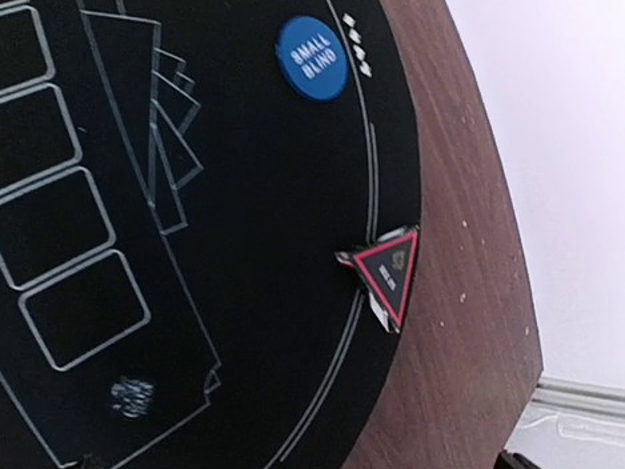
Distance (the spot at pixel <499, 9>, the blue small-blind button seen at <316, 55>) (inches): 8.1
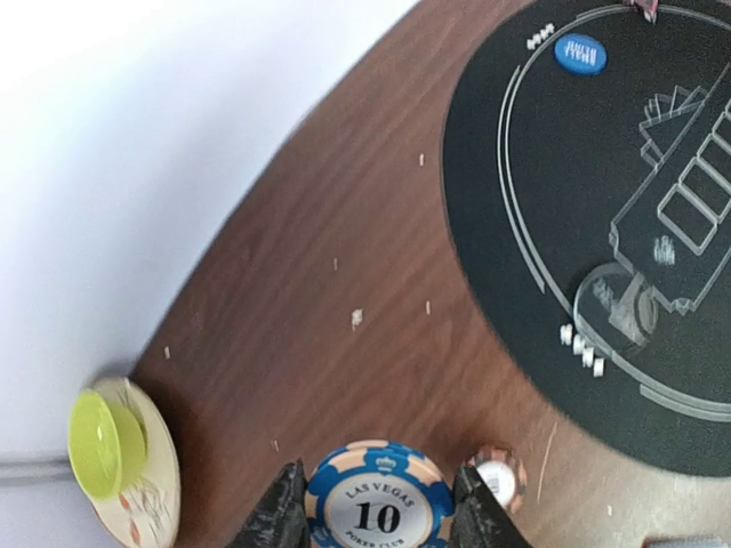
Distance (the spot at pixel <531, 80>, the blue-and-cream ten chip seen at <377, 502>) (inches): 13.2
